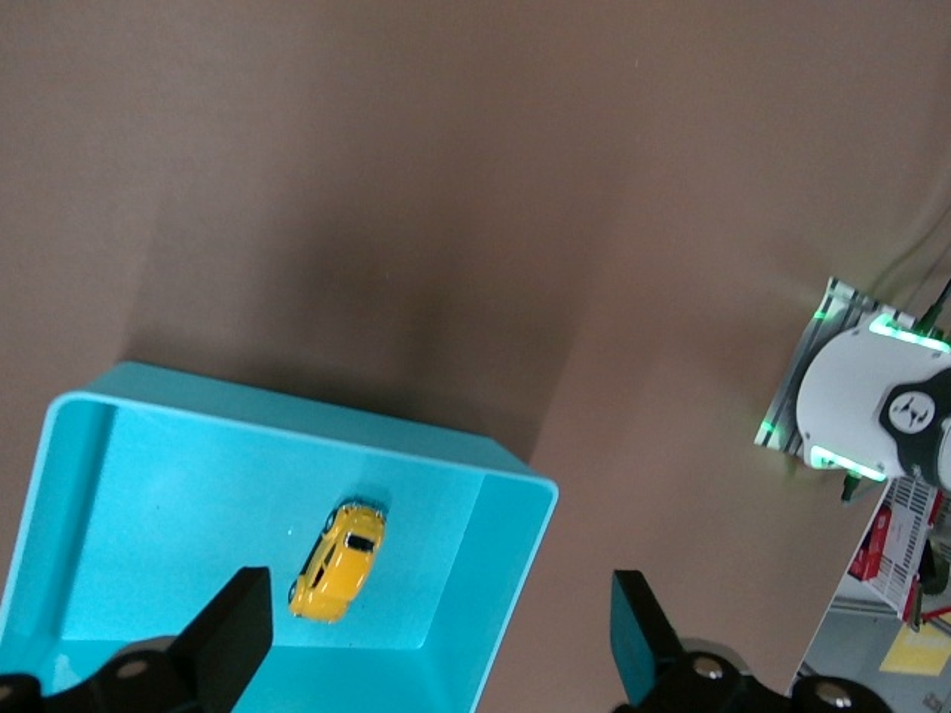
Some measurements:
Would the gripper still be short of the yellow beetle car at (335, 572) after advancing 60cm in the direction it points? no
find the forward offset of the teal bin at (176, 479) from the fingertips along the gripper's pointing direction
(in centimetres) ~25.9cm
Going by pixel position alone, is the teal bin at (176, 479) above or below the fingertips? above
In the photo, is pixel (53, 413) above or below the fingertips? above
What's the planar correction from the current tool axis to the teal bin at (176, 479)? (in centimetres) 21.7cm left, 4.7cm down
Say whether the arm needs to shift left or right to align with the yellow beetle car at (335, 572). left
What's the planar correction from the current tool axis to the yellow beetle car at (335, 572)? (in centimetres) 10.4cm left, 12.8cm down
